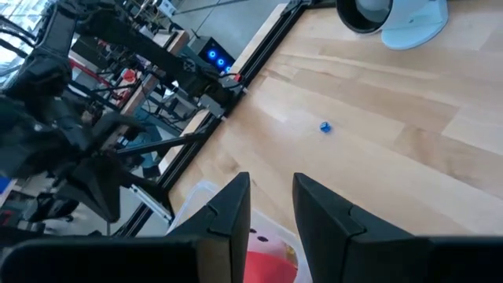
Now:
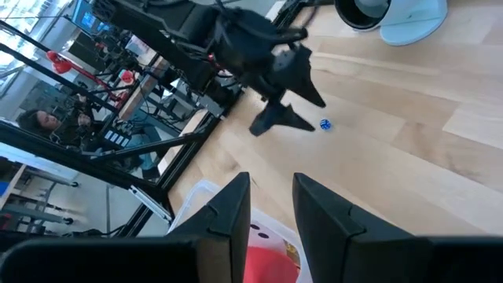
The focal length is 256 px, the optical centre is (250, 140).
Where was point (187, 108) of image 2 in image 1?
[188, 108]
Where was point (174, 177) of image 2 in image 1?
[174, 177]
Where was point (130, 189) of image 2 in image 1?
[131, 187]
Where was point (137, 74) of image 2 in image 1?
[139, 73]
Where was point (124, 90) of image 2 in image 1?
[126, 88]
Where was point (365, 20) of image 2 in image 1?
[367, 24]
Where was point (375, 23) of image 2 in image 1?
[376, 28]
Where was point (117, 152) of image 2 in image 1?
[118, 151]
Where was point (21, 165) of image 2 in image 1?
hidden
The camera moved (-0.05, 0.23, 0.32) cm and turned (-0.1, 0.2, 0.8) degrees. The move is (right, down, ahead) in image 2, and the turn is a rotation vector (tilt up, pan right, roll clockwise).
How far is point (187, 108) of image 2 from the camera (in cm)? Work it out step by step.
Same point in image 1: (188, 108)
Lens distortion: small
With the camera's turn undone = (188, 108) rotated by (0.1, -0.2, -0.8) degrees = (187, 108)
Parallax in x = 187 - 187 = 0 px, too small to triangulate
Estimated depth ≈ 328.2 cm
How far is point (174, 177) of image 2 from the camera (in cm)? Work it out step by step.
Same point in image 1: (174, 177)
Lens distortion: small
With the camera's turn undone = (174, 177) rotated by (0.1, -0.2, -0.8) degrees = (174, 178)
Parallax in y = 178 - 177 = 1 px, too small to triangulate
Estimated depth ≈ 79.4 cm
